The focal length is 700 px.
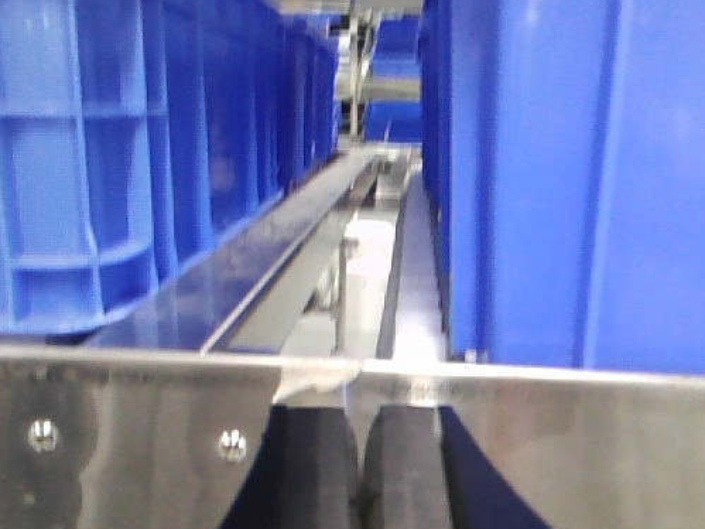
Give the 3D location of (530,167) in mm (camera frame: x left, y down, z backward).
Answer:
(-51, -28, -201)

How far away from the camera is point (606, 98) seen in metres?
0.191

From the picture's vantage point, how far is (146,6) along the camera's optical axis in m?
0.284

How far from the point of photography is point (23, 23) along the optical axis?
0.239 meters

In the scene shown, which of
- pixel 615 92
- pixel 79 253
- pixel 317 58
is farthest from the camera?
pixel 317 58

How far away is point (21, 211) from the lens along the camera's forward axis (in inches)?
10.14

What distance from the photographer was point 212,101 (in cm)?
40.1

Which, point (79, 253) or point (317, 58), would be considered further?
point (317, 58)

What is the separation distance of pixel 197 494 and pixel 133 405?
0.035 m

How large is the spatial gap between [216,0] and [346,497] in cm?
36.0

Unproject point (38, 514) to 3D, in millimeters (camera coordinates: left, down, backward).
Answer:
(99, 79, -225)

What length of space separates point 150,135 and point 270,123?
0.281 metres

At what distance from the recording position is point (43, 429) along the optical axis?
0.215 metres

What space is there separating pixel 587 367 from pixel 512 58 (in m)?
0.092

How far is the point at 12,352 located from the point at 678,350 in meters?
0.192

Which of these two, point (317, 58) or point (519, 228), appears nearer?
point (519, 228)

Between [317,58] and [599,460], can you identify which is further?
[317,58]

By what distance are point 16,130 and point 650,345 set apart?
0.222 meters

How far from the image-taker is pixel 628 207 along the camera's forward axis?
0.198 metres

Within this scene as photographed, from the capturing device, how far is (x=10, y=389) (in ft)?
0.638

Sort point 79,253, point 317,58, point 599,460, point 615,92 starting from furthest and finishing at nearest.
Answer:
1. point 317,58
2. point 79,253
3. point 599,460
4. point 615,92

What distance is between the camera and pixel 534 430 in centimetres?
22.4

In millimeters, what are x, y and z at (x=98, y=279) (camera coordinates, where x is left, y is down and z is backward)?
(95, 6, -262)
